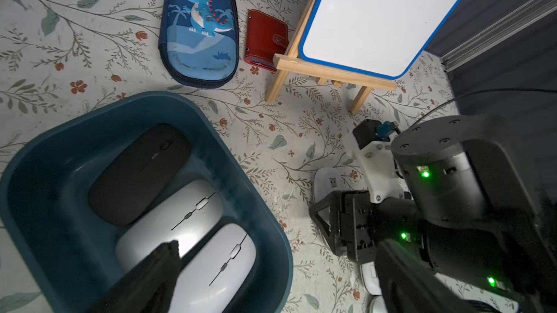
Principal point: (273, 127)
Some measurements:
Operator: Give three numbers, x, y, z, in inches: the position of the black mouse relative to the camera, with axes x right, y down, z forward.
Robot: (-5.5, 1.5, 9.0)
